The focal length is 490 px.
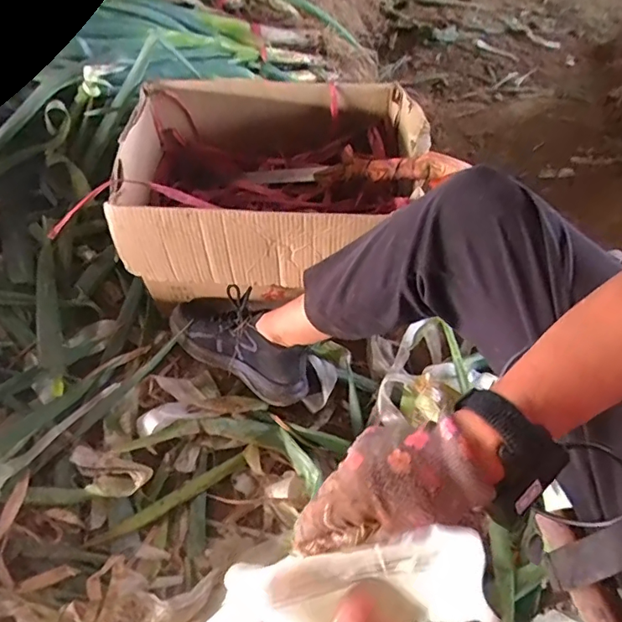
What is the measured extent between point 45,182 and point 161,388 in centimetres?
48.0

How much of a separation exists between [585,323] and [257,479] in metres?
0.511

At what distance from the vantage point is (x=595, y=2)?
5.908ft

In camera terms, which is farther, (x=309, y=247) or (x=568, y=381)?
(x=309, y=247)

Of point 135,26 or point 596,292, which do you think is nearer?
point 596,292

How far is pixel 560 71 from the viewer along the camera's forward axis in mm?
1442

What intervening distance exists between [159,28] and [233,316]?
609mm

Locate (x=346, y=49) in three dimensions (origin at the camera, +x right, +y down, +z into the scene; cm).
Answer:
(8.0, -58.8, 109.7)

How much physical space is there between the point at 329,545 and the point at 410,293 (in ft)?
0.975

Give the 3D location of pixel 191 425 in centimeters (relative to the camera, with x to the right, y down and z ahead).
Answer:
(-17.9, 17.1, 72.9)

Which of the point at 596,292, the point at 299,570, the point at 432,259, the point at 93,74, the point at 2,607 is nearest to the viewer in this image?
the point at 299,570

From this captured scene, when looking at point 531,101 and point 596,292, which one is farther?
point 531,101

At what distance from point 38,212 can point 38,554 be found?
61.8 cm

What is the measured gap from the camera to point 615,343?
32.3 centimetres

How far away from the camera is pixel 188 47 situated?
3.151ft

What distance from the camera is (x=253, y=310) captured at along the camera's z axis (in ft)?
2.618

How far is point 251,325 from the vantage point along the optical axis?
2.425ft

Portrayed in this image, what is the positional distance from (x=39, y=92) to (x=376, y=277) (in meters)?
0.734

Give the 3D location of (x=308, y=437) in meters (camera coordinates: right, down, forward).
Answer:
(-0.004, 0.183, 0.708)

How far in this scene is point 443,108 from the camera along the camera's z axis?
4.076 feet

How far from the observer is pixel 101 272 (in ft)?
2.954

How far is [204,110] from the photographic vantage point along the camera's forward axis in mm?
859

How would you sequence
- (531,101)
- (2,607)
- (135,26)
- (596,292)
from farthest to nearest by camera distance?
(531,101)
(135,26)
(2,607)
(596,292)
